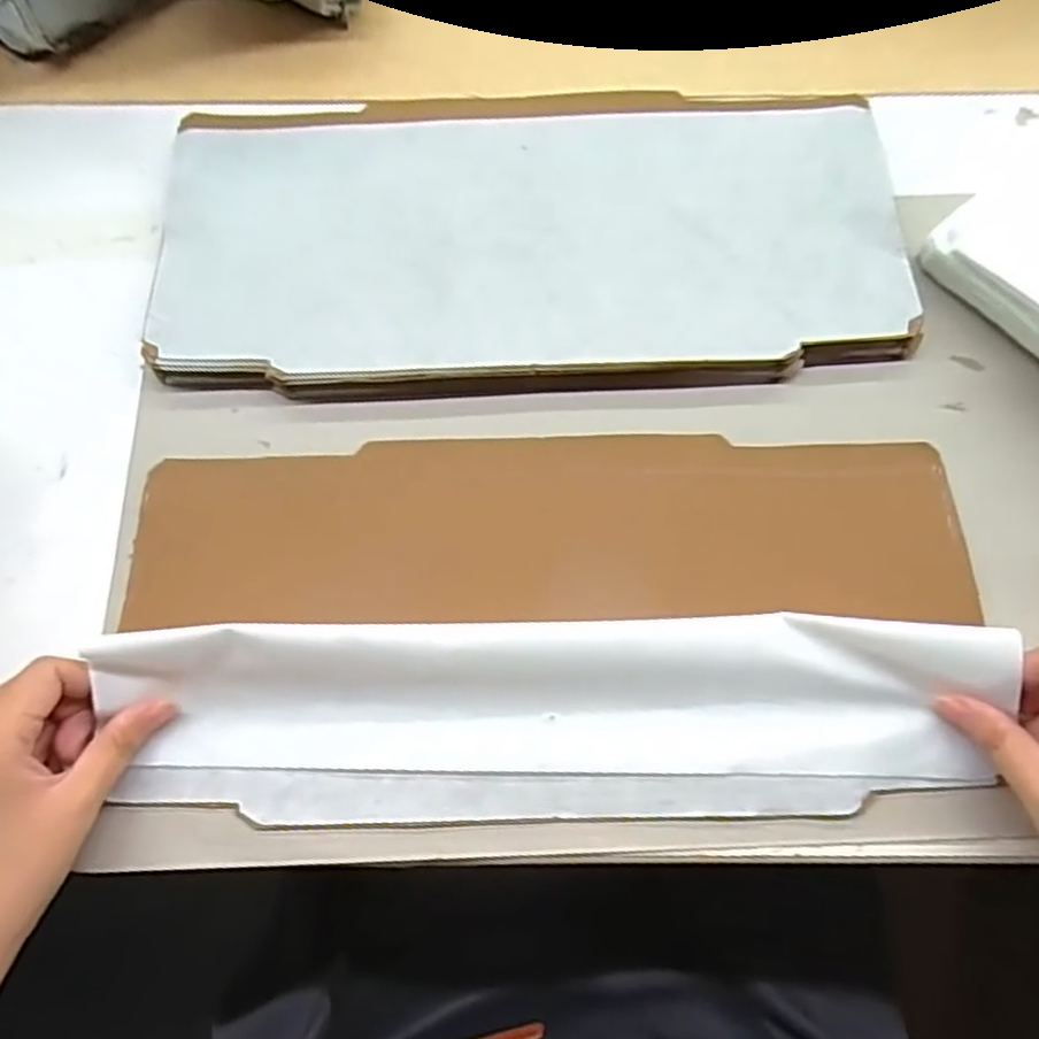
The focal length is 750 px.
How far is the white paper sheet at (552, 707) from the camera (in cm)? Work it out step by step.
Edges: (97, 713), (1020, 696)
Actual size: about 42.7 cm
Apparent size = sqrt((1020 - 97)^2 + (713 - 696)^2) = 923 px
Depth = focal length * actual size / apparent size = 750 * 42.7 / 923 = 34.7 cm
